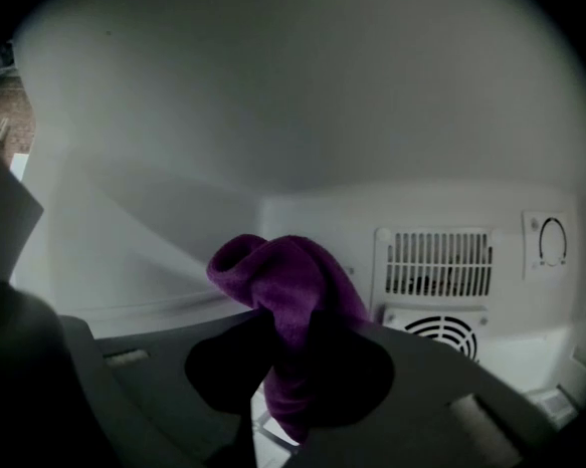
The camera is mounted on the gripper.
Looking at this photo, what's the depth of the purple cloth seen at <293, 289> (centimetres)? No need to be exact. Approximately 9 cm.
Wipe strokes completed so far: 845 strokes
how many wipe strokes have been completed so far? 845 strokes have been completed so far.
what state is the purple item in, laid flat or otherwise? bunched up
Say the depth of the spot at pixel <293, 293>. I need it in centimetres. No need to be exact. Approximately 8 cm.
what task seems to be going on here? wiping down a white interior
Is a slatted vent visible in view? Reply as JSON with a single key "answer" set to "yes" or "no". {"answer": "yes"}
